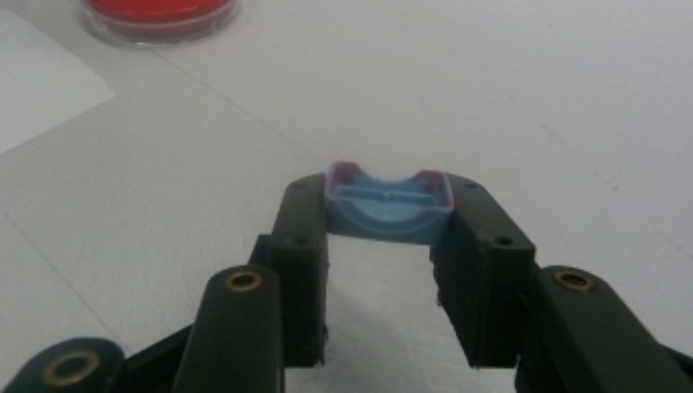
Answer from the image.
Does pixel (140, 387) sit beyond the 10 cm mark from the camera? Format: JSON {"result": false}
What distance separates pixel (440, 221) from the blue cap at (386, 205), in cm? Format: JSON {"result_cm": 1.1}
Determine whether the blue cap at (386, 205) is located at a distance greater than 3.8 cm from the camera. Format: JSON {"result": true}
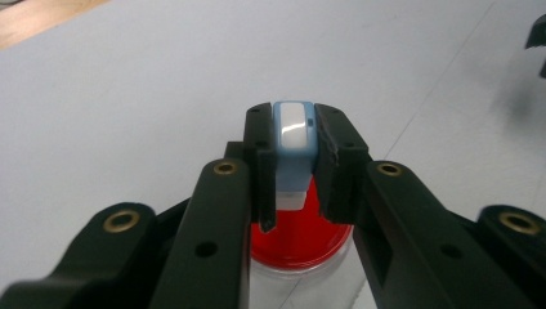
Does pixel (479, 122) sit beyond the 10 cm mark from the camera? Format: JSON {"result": true}
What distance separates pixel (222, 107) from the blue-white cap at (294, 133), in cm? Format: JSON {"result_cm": 12.1}
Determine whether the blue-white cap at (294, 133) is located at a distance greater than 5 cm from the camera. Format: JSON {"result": true}
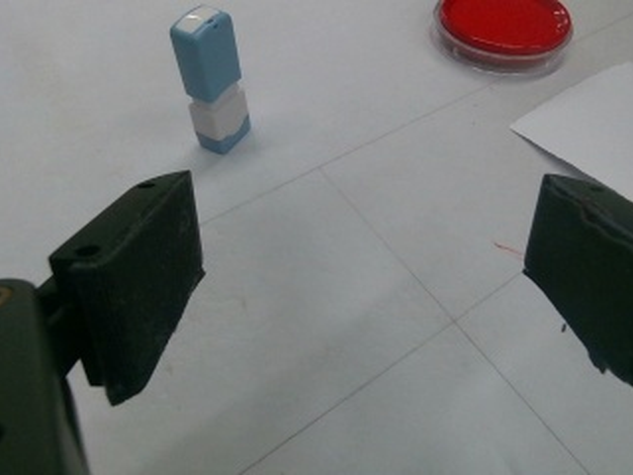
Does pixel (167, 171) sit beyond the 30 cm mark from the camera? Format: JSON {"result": false}
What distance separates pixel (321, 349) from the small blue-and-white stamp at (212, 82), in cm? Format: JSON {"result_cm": 11.4}
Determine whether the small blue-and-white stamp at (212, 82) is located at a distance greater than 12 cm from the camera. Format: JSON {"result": true}
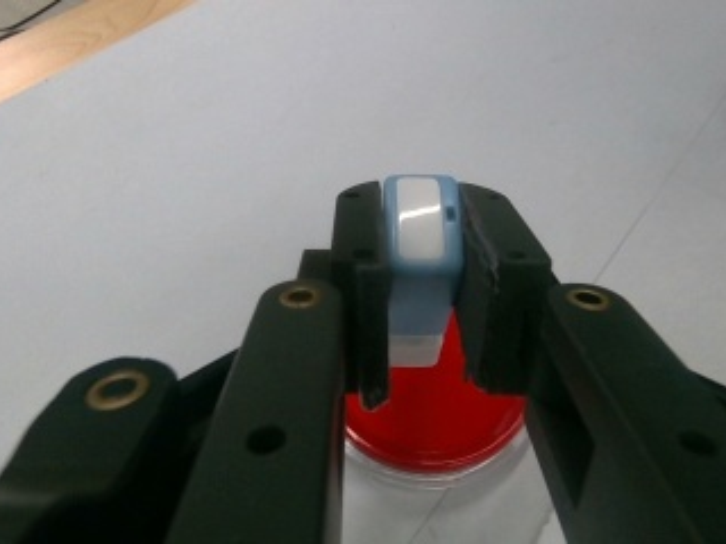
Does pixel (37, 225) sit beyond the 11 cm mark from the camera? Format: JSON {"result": true}
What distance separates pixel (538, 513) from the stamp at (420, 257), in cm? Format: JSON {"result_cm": 10.0}
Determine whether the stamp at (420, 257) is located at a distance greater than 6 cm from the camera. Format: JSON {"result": true}
